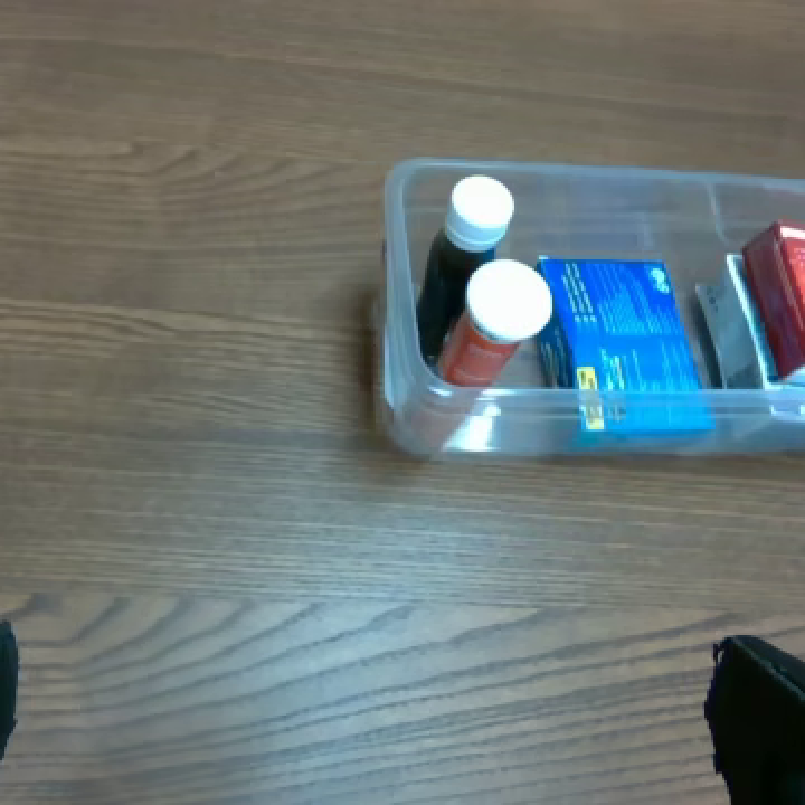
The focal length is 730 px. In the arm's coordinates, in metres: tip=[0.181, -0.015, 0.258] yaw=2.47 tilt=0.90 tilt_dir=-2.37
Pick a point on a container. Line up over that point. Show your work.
Container: pixel (618, 213)
Where the gripper would land: (262, 718)
Error right in the image ~ 0.174 m
Error up in the image ~ 0.255 m
Image right, in the arm's axes = (cos(yaw), sin(yaw)) = (cos(2.47), sin(2.47)) = (-0.783, 0.622)
Image up, in the arm's axes = (-sin(yaw), cos(yaw)) = (-0.622, -0.783)
Move = error right * image right + error up * image up = 0.174 * (-0.783, 0.622) + 0.255 * (-0.622, -0.783) = (-0.295, -0.091) m
Goal = tip + move = (0.181, -0.015) + (-0.295, -0.091) = (-0.114, -0.106) m
Length of the move = sqrt((-0.295)**2 + (-0.091)**2) = 0.309 m
Already lined up (within 0.02 m)? 0.309 >= 0.02, so no
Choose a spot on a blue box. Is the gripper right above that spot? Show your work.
Blue box: pixel (613, 336)
Where the gripper would land: (262, 718)
Error right in the image ~ 0.180 m
Error up in the image ~ 0.197 m
Image right, in the arm's axes = (cos(yaw), sin(yaw)) = (cos(2.47), sin(2.47)) = (-0.783, 0.622)
Image up, in the arm's axes = (-sin(yaw), cos(yaw)) = (-0.622, -0.783)
Move = error right * image right + error up * image up = 0.180 * (-0.783, 0.622) + 0.197 * (-0.622, -0.783) = (-0.263, -0.042) m
Goal = tip + move = (0.181, -0.015) + (-0.263, -0.042) = (-0.082, -0.057) m
Length of the move = sqrt((-0.263)**2 + (-0.042)**2) = 0.266 m
Lined up (within 0.02 m)? 0.266 >= 0.02, so no
